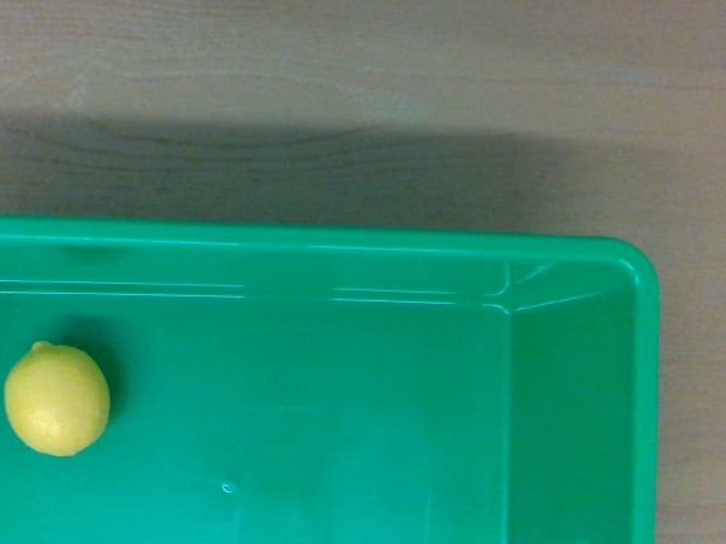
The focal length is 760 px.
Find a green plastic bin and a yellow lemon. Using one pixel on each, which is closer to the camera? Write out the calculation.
Green plastic bin: pixel (356, 412), depth ≈ 47.0 cm
Yellow lemon: pixel (57, 391), depth ≈ 40.9 cm
Comparison: 40.9 < 47.0
Answer: yellow lemon
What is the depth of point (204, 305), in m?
0.464
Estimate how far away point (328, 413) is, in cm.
46.9
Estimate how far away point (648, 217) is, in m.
0.485
